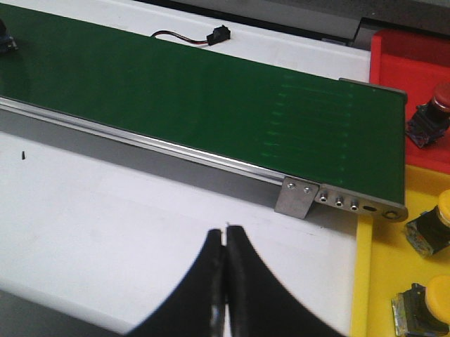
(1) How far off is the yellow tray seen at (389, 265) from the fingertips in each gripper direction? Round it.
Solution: right: 16 centimeters, down: 15 centimeters and forward: 19 centimeters
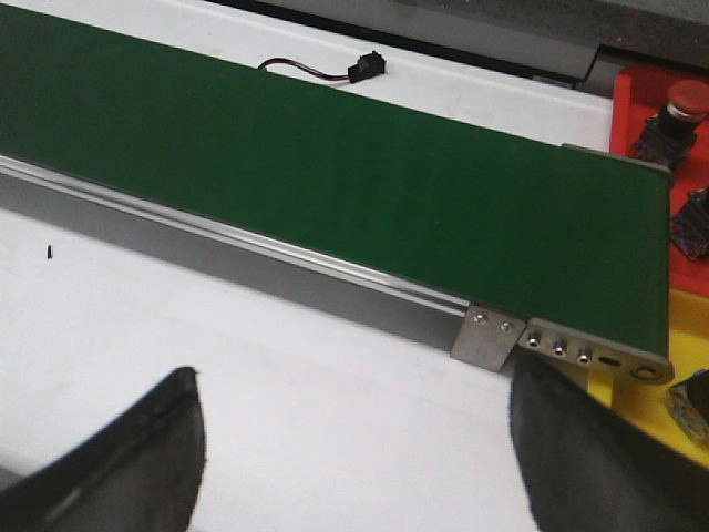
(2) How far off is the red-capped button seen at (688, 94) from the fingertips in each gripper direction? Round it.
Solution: right: 25 centimeters, up: 4 centimeters and forward: 34 centimeters
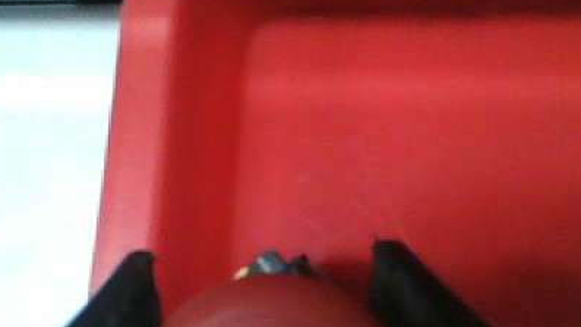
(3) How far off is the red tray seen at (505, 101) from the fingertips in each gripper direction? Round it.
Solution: right: 6 centimeters, up: 1 centimeter and forward: 7 centimeters
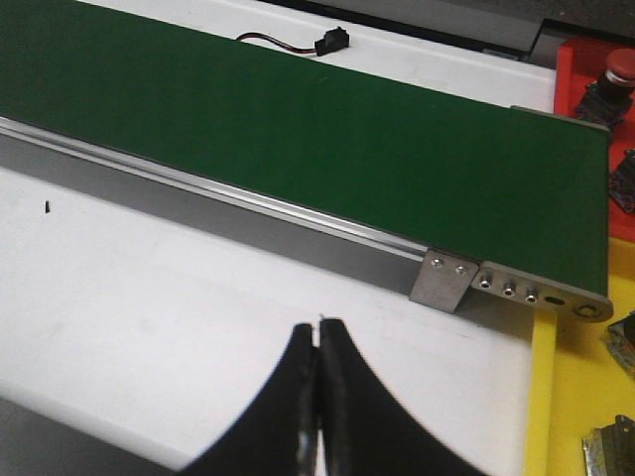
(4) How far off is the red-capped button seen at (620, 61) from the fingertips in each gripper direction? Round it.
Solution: right: 25 centimeters, up: 6 centimeters and forward: 34 centimeters
